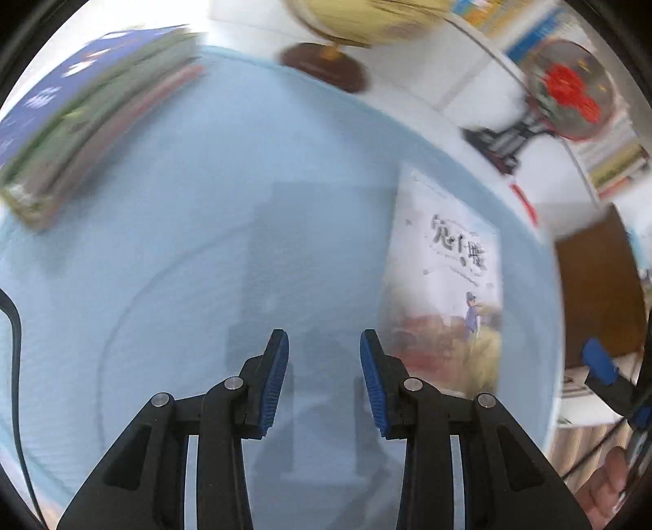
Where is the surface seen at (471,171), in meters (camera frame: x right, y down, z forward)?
(0.242, -0.163, 0.334)

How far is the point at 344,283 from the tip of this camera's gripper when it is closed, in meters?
0.056

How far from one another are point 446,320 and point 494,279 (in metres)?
0.118

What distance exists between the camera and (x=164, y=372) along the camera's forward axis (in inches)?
4.67

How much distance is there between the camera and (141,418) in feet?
0.175

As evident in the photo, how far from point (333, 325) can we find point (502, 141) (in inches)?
19.20

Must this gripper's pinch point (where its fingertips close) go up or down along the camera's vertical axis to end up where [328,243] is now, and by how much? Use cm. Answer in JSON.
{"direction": "up", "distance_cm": 5.6}

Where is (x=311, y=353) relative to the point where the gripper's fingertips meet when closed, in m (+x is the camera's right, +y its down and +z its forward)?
(-0.007, 0.018, 0.025)

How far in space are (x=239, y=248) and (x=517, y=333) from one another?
0.339m

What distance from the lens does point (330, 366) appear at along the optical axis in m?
0.157

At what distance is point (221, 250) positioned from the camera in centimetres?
15.3

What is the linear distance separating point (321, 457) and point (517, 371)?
0.896 ft

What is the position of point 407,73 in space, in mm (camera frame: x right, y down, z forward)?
(149, -351, 321)

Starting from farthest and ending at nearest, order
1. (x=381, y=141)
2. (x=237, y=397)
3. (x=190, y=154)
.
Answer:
(x=381, y=141)
(x=190, y=154)
(x=237, y=397)

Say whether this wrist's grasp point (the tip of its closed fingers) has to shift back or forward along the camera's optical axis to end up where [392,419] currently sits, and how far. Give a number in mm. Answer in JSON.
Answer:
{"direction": "back", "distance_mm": 65}

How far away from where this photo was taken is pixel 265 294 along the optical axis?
0.156 m

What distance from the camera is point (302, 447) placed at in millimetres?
134

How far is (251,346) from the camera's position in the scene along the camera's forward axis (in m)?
0.143

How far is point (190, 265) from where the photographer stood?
14.3 cm

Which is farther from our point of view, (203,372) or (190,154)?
(190,154)

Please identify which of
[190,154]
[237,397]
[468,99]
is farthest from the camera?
[468,99]

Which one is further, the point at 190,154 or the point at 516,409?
the point at 516,409

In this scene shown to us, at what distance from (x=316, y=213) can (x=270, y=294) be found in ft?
0.233

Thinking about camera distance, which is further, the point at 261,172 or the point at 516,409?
the point at 516,409

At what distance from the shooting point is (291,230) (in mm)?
175

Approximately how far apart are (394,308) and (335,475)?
0.136m

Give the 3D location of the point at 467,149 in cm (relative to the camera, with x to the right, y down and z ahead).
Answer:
(26.2, -22.3, 36.2)
